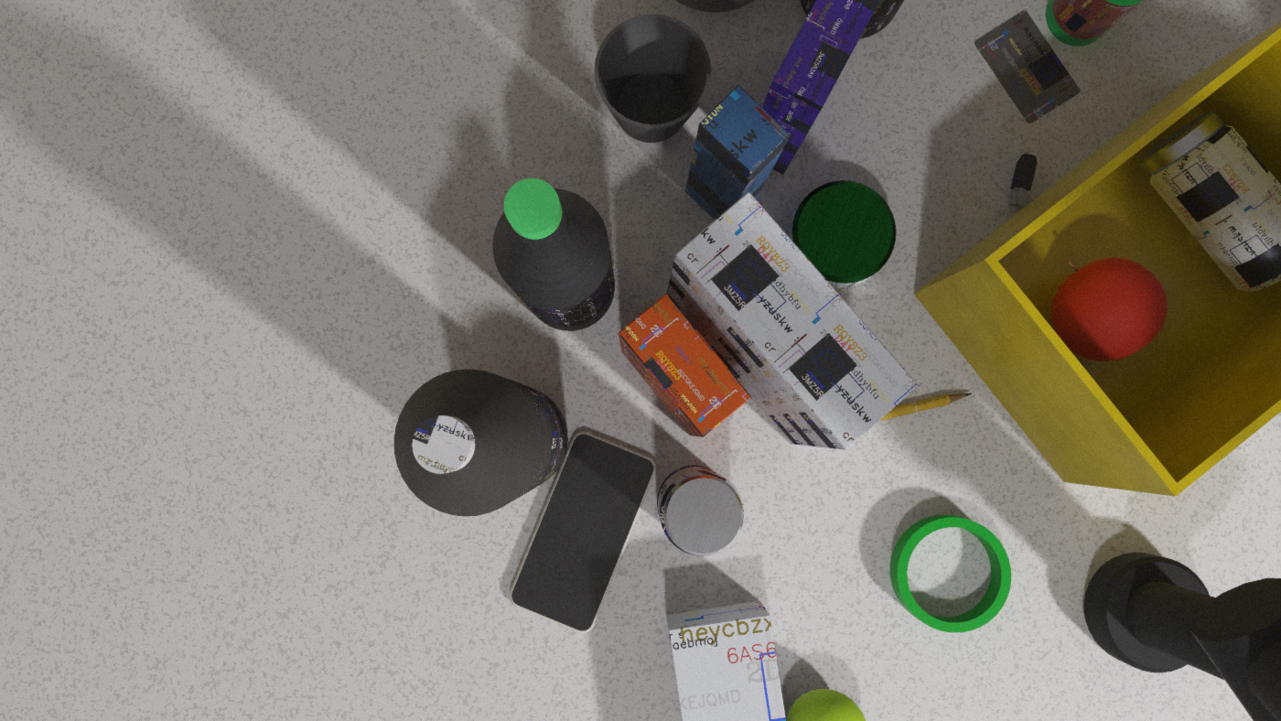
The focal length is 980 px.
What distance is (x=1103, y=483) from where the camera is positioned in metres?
0.744

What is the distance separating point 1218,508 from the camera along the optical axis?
32.15 inches

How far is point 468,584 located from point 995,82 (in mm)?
615

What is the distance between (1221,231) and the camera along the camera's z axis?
2.548 ft

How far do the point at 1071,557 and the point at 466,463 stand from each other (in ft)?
1.801

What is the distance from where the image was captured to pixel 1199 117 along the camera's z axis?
796 millimetres

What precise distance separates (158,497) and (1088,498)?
0.773 metres

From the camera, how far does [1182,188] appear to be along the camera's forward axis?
0.781m

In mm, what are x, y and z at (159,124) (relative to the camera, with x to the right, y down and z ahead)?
(-410, -201, 835)

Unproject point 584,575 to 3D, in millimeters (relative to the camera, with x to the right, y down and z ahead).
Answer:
(-46, 176, 803)

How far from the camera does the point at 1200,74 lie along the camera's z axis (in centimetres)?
79.5

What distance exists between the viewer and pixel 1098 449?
70.8 cm

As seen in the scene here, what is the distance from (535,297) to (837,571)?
1.187 ft

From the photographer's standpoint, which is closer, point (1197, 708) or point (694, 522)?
point (694, 522)

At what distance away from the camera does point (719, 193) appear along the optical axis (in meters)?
0.748

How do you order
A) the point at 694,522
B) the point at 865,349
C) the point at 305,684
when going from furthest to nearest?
the point at 305,684, the point at 694,522, the point at 865,349

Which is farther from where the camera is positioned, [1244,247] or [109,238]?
[109,238]
